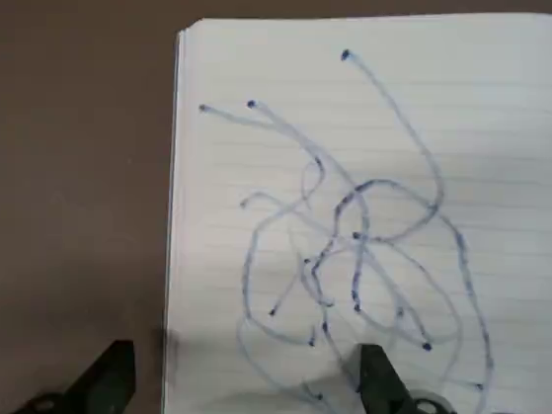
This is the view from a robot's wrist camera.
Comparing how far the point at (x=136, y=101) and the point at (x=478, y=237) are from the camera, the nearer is the point at (x=478, y=237).
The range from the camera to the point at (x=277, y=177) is 5.7 in.
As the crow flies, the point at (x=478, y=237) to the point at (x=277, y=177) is 2.9 in.
